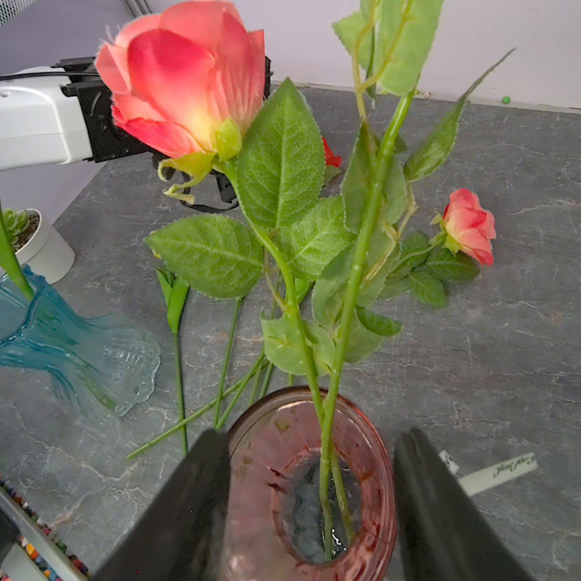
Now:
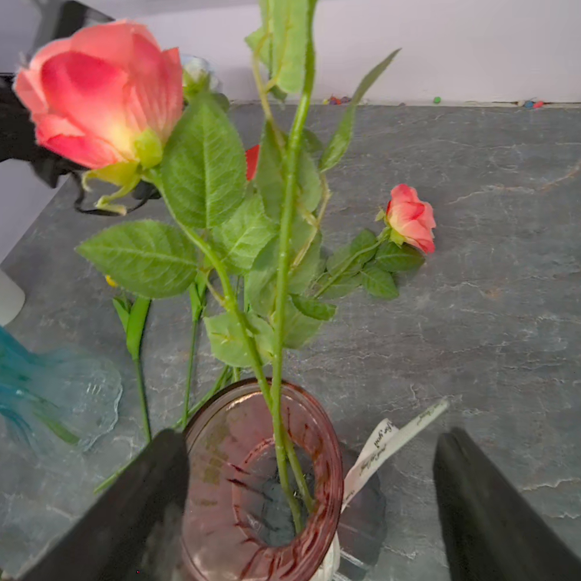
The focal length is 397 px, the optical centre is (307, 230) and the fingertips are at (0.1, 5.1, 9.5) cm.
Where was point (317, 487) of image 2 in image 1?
[360, 508]
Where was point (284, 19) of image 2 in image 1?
[402, 9]
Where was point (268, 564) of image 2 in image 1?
out of view
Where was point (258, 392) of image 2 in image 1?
[309, 401]
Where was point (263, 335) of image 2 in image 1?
[322, 345]
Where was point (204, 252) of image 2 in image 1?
[271, 253]
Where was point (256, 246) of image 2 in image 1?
[326, 253]
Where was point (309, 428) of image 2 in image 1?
[359, 446]
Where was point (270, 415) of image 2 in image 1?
[319, 427]
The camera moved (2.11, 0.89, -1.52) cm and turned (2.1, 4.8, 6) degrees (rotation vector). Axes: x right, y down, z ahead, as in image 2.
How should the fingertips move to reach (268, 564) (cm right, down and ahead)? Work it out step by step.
In image 1: out of view, so can't triangulate
Depth by eye ≈ 19.7 cm
Right of the camera ≈ -1.9 cm
Down from the camera ≈ 15.5 cm
Offset = (right, down, depth) - fingertips = (-1.9, 15.5, 19.7) - (0.1, 5.1, 9.5) = (-2.0, 10.4, 10.2) cm
If I closed now, would that point be between the fingertips? no
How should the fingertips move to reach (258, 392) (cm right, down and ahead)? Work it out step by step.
In image 1: (309, 401)
Lens distortion: small
Without the rotation = (309, 401) rotated by (-2.1, -4.8, -6) degrees = (294, 419)
Disparity in x = 294 - 258 = 36 px
Pixels from centre = 294 - 307 = -13 px
Depth = (focal length · move right - pixels from centre · move ahead) / disparity = (397 · 2.11 - (-13) · (-1.52)) / 36 = (837.67 - 19.76) / 36 = 817.91 / 36 = 22.7 cm
Right of the camera ≈ -2.8 cm
Down from the camera ≈ 8.7 cm
Offset = (right, down, depth) - fingertips = (-2.8, 8.7, 22.7) - (0.1, 5.1, 9.5) = (-2.9, 3.6, 13.2) cm
If I closed now, would that point be between the fingertips? no
